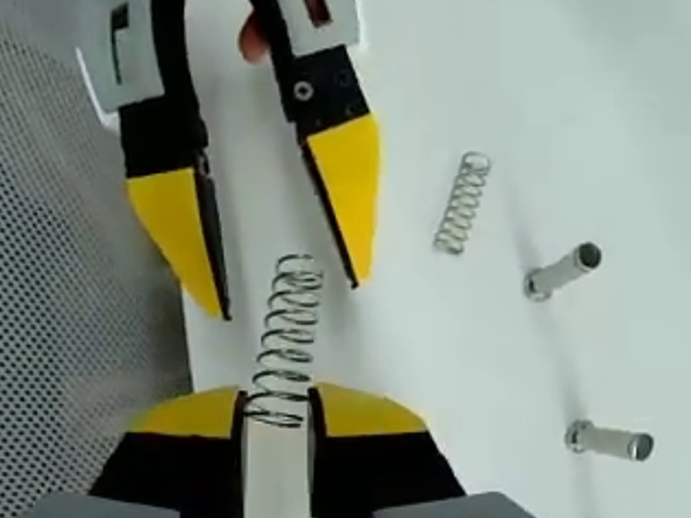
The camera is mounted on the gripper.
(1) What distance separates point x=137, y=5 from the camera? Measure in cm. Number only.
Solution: 11.3
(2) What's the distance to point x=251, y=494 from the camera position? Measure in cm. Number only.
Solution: 20.0
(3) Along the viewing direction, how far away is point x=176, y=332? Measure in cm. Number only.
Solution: 24.8
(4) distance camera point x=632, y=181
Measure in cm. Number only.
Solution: 24.0
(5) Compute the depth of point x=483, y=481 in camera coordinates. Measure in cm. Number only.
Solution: 20.0
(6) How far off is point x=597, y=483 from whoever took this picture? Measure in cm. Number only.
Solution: 19.7
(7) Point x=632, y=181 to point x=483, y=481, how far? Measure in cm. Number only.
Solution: 18.5
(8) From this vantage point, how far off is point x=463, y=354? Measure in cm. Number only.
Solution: 21.7
